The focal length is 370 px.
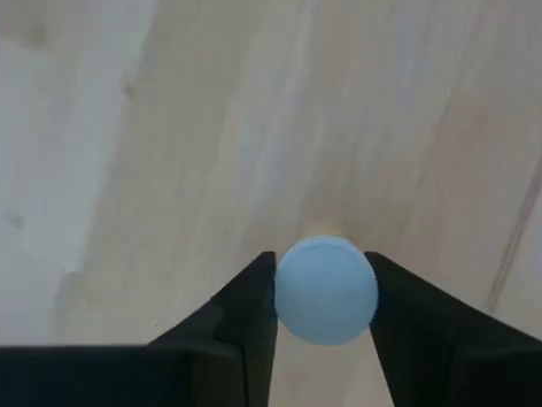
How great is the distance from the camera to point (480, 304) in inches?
6.49

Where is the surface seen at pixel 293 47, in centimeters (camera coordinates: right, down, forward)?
(1.0, -7.1, 16.8)

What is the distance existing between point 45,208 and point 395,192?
16.6cm

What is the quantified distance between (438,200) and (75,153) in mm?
171

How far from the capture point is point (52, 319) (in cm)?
18.5

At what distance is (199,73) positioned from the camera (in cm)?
17.3

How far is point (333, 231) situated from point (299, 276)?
0.270 ft

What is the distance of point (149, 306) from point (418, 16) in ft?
0.598

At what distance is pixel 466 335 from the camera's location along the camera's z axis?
5.9 cm

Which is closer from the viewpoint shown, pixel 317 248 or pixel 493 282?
pixel 317 248

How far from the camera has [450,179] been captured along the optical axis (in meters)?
0.164

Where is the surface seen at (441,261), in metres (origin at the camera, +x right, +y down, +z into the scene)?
(0.078, 0.027, 0.166)

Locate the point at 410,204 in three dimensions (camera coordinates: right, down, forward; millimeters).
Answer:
(64, 0, 166)

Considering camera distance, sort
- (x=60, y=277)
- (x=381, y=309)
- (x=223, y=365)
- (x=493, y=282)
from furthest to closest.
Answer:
1. (x=60, y=277)
2. (x=493, y=282)
3. (x=381, y=309)
4. (x=223, y=365)

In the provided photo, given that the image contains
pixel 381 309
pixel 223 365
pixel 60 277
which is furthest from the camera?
pixel 60 277

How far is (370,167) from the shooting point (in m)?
0.167

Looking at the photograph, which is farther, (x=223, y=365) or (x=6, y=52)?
(x=6, y=52)

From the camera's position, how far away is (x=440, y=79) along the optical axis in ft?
0.533

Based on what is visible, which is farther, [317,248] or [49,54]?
[49,54]

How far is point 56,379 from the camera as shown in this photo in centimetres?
3.7

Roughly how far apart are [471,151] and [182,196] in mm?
134

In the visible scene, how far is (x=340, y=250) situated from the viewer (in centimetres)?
8.9

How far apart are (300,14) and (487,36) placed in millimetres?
84
